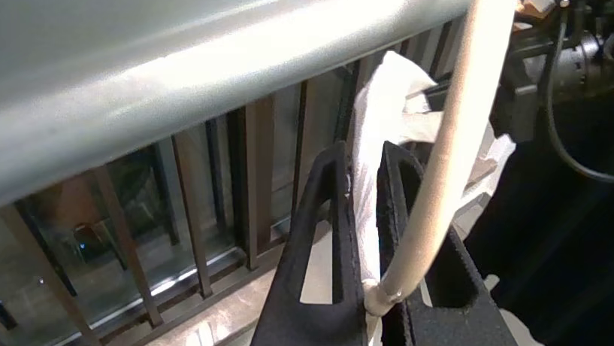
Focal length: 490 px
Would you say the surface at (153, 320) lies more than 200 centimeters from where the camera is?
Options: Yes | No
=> No
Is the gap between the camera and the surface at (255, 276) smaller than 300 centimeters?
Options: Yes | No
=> Yes
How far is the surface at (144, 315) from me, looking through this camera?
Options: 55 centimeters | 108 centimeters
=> 108 centimeters
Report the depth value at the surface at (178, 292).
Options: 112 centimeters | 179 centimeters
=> 112 centimeters
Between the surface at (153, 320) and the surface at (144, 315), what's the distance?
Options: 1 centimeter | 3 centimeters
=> 3 centimeters
